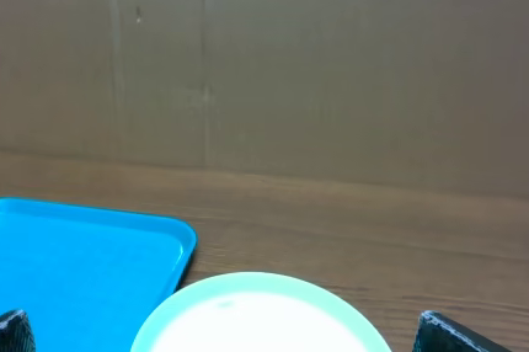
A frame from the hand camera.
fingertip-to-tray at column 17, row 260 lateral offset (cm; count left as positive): +21.6
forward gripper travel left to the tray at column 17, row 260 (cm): 27.3
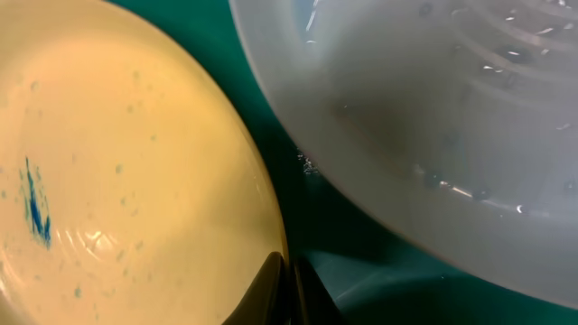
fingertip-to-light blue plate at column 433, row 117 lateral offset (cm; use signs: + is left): -4.3
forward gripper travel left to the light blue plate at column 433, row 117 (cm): 1.1
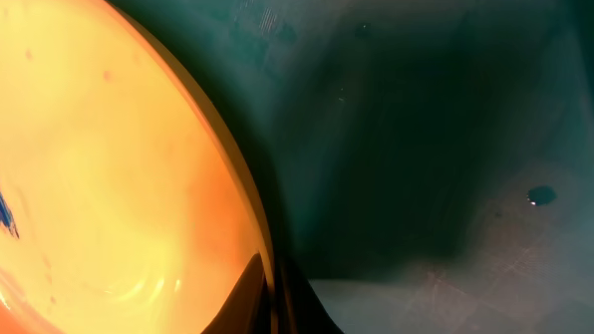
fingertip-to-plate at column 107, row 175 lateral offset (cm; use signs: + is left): +5.7
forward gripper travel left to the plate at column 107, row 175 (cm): 2.5
